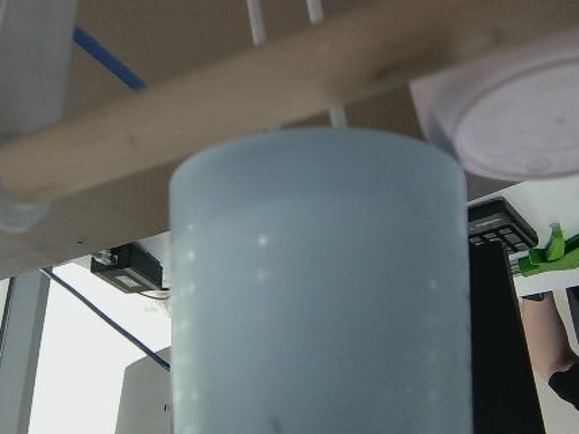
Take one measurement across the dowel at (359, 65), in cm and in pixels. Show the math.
Actual span: about 1.2 cm
Endpoints: (341, 16), (371, 96)
Apparent span = sqrt((371 - 341)^2 + (96 - 16)^2) = 85 px
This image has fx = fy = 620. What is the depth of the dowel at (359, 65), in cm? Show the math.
Depth = focal length * actual span / apparent span = 620 * 1.2 / 85 = 8.8 cm
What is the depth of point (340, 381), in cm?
9.7
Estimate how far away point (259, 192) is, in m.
0.103
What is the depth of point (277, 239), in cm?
10.1
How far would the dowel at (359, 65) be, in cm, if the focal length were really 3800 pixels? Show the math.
Depth = focal length * actual span / apparent span = 3800 * 1.2 / 85 = 53.6 cm
